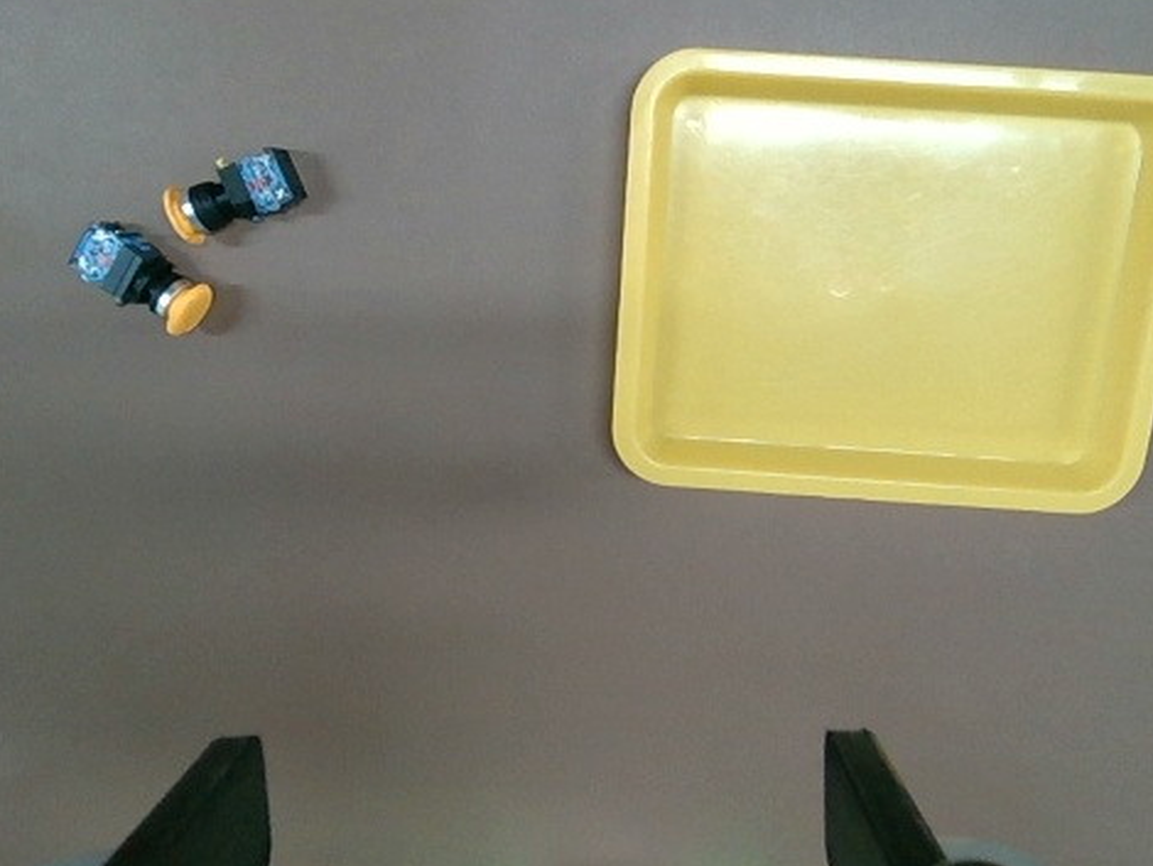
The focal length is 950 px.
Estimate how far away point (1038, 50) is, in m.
0.558
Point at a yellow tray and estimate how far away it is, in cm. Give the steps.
Pixel: (911, 278)
Edges: (893, 502), (923, 64)
Size in the image = sqrt((923 - 893)^2 + (502 - 64)^2) = 439 px
Real size: about 26.5 cm
Distance from the camera = focal length * real size / size in the image = 950 * 26.5 / 439 = 57.3 cm
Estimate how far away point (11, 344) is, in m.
0.631
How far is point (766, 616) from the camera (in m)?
0.651
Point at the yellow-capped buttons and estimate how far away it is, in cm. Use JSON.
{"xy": [138, 271], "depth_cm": 58.7}
